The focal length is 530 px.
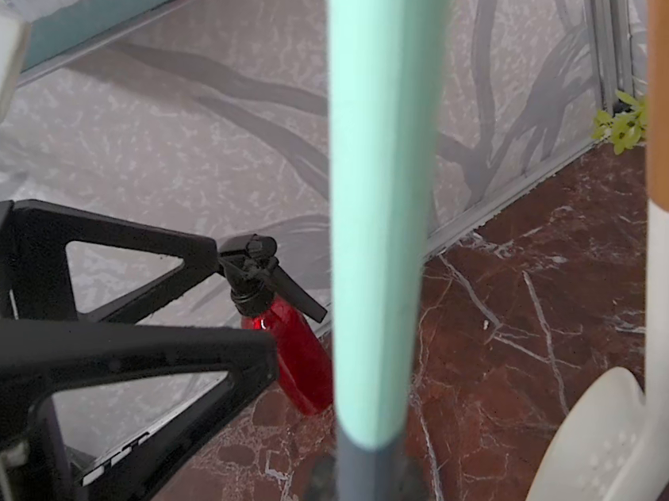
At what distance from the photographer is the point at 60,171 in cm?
46.4

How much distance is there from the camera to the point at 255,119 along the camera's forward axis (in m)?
0.50

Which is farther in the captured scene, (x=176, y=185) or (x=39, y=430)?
(x=176, y=185)

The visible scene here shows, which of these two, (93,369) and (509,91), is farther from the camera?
(509,91)

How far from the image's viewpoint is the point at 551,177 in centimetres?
55.6

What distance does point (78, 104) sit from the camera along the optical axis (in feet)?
1.44

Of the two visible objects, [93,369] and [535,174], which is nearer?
[93,369]

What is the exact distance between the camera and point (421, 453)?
42.7 cm

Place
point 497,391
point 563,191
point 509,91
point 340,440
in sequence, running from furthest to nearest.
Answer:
point 509,91, point 563,191, point 497,391, point 340,440

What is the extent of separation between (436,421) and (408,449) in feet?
0.10

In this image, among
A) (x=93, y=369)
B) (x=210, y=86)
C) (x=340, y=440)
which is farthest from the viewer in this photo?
(x=210, y=86)

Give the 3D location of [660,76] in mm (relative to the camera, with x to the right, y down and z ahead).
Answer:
(66, -33, 101)

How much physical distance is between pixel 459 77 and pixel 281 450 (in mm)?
380

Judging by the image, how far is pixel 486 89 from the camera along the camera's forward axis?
1.870ft

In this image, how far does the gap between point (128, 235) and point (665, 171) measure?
0.20m

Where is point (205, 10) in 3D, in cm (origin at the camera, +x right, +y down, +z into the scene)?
(-10.8, -18.9, 43.5)

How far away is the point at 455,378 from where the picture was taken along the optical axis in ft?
1.49

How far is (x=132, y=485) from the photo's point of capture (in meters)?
0.16

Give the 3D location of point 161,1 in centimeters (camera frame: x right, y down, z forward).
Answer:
(-10.6, -14.4, 32.0)

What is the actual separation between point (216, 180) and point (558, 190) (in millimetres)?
345

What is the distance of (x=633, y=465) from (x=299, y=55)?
15.72 inches

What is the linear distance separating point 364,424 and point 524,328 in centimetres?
42.3

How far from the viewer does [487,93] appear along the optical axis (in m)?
0.57
